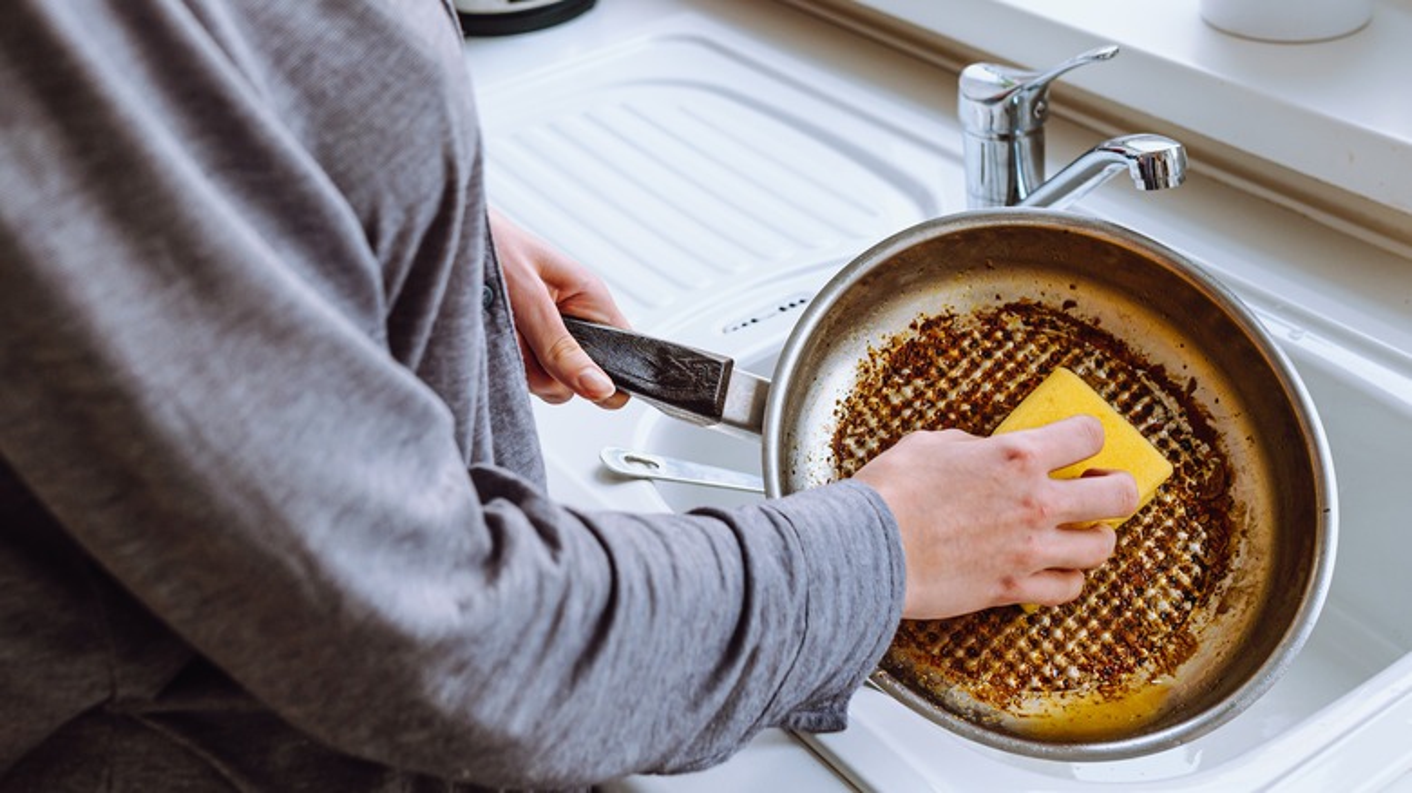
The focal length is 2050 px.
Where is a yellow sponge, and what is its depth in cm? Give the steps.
Pixel: (1114, 433)
Edges: (1032, 391), (1164, 480)
Span in pixels = √((1164 - 1032)² + (480 - 391)²) = 159 px
True span ≈ 7.8 cm
Depth = focal length × true span / span in pixels = 2050 × 7.8 / 159 = 100.6 cm
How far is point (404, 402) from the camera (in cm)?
72.4
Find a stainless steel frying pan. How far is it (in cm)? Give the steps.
Pixel: (1128, 314)
Edges: (574, 324), (1329, 553)
Span in pixels = √((1329 - 574)² + (553 - 324)²) = 789 px
True span ≈ 39.5 cm
Depth = focal length × true span / span in pixels = 2050 × 39.5 / 789 = 102.6 cm
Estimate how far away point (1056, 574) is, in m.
0.958
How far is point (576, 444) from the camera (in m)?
1.168
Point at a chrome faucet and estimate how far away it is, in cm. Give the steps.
Pixel: (1021, 142)
Edges: (962, 122), (1184, 176)
Span in pixels = √((1184 - 962)² + (176 - 122)²) = 228 px
True span ≈ 13.5 cm
Depth = focal length × true span / span in pixels = 2050 × 13.5 / 228 = 121.4 cm
